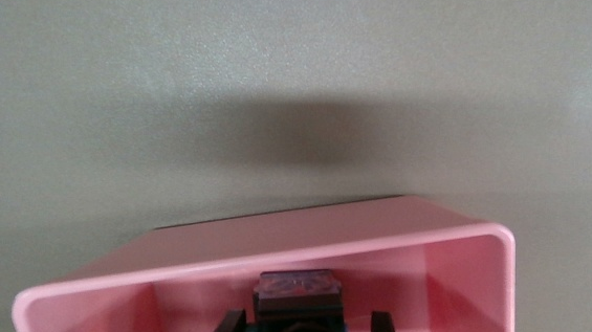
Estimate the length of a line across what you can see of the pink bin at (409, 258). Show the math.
True size: about 14.2 cm
Edge pixels: (13, 304), (514, 285)
Apparent size = sqrt((514 - 13)^2 + (304 - 285)^2) = 501 px
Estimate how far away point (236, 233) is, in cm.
14.9
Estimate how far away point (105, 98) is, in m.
0.164
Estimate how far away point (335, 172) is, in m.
0.180
